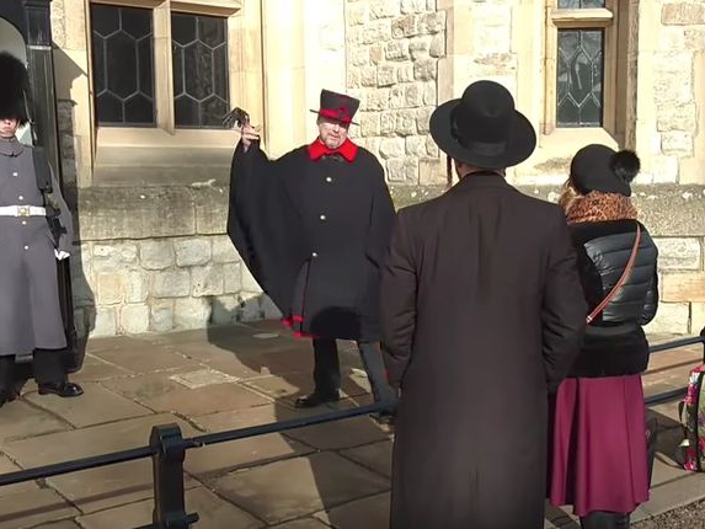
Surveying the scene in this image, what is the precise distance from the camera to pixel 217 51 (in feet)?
25.3

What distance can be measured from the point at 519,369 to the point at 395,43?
554 cm

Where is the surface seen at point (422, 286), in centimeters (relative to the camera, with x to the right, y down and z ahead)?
(19, 6, 231)

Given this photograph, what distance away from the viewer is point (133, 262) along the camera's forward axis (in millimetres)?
6837

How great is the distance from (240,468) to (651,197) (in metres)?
4.42

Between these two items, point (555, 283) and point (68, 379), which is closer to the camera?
point (555, 283)

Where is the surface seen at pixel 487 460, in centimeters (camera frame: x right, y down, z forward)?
(36, 52, 229)

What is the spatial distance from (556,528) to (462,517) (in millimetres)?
1272

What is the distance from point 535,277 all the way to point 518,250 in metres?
0.09

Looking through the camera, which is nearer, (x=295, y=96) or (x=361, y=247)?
(x=361, y=247)

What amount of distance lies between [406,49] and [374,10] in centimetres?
56

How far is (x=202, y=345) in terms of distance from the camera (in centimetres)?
655

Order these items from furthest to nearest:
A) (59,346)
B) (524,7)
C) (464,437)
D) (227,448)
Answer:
(524,7) > (59,346) > (227,448) > (464,437)

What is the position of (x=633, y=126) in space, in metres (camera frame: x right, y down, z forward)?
(2.26, -1.11, 6.99)

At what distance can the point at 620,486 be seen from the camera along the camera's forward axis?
3.02 m

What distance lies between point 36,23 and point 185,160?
7.26ft

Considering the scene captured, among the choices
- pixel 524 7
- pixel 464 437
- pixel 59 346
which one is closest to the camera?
pixel 464 437

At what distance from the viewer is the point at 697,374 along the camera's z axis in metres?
3.94

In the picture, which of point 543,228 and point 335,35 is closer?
point 543,228

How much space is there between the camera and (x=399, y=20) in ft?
24.1

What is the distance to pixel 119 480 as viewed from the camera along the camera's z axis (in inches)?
146

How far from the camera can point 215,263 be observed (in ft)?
23.9

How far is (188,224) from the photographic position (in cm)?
705
